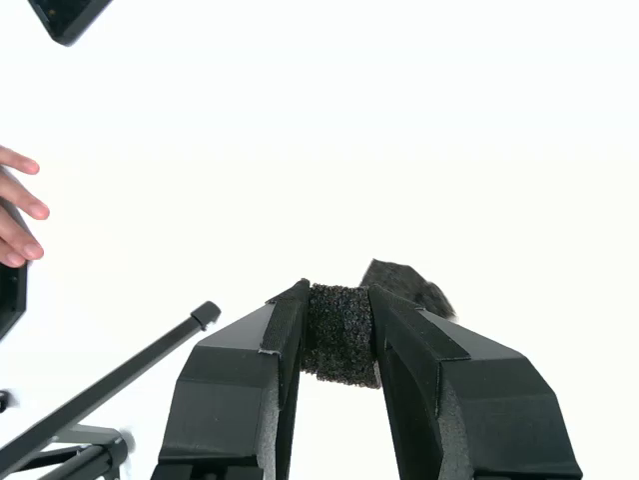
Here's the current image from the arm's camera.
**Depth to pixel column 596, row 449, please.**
28.7 centimetres.

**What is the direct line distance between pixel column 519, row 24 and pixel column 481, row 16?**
2.6 centimetres.

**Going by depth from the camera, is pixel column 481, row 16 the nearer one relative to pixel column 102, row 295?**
Yes.

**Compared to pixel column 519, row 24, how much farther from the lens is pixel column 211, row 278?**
5.6 centimetres.

